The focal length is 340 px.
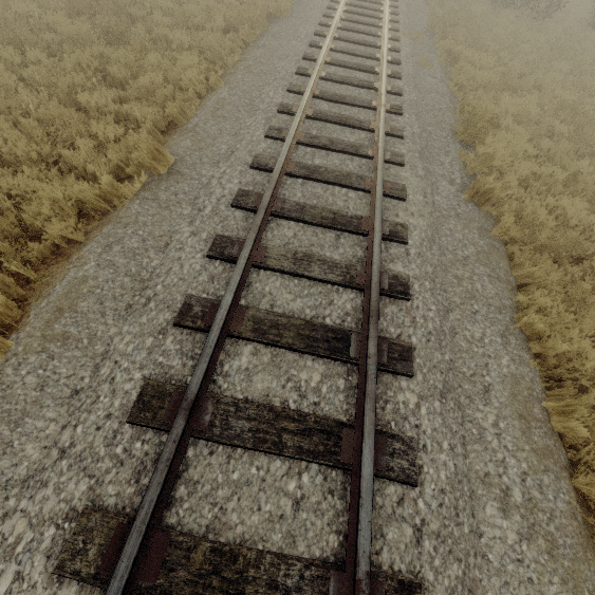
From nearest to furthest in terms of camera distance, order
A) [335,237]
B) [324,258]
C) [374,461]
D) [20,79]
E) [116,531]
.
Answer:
[116,531]
[374,461]
[324,258]
[335,237]
[20,79]

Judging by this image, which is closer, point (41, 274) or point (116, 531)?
point (116, 531)

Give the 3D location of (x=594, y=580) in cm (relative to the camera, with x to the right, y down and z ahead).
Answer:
(247, 235, 285)

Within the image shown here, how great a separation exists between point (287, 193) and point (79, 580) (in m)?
4.57

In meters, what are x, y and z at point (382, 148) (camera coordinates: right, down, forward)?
(1.44, -2.53, 5.69)

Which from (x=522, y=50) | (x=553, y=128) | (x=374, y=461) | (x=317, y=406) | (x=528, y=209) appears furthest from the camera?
(x=522, y=50)

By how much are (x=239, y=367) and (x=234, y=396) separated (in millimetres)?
298

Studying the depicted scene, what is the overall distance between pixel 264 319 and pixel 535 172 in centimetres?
757

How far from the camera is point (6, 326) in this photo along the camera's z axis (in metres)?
3.84

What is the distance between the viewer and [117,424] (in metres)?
2.88

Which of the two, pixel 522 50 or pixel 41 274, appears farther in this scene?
pixel 522 50

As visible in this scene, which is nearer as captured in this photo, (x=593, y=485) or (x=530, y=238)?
(x=593, y=485)

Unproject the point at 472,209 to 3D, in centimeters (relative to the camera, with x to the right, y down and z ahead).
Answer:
(294, -147, 564)

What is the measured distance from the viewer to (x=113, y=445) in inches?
109

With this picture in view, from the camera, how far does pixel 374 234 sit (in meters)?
4.37

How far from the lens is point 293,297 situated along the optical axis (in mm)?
3897

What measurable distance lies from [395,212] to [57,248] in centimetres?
490

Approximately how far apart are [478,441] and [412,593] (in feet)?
4.85

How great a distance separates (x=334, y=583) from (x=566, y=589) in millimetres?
1938

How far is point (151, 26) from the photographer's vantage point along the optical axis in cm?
928

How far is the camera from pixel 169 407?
295 centimetres

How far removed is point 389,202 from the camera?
520 centimetres

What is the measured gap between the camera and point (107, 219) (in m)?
4.77
